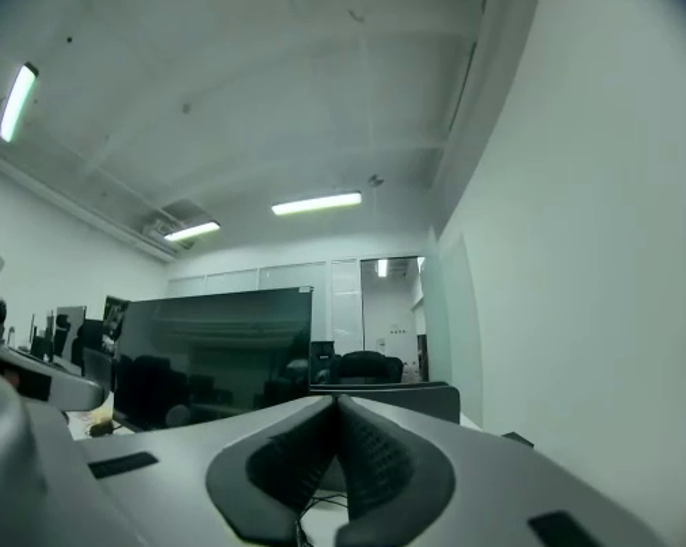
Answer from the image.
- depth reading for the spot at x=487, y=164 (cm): 154
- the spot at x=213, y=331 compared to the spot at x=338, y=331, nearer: spot at x=213, y=331
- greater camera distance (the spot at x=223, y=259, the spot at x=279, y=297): spot at x=223, y=259
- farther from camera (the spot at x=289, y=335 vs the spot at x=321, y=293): spot at x=321, y=293
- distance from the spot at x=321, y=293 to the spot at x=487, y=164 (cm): 284
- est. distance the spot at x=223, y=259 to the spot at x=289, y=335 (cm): 446
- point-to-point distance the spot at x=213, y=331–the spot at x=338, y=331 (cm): 292
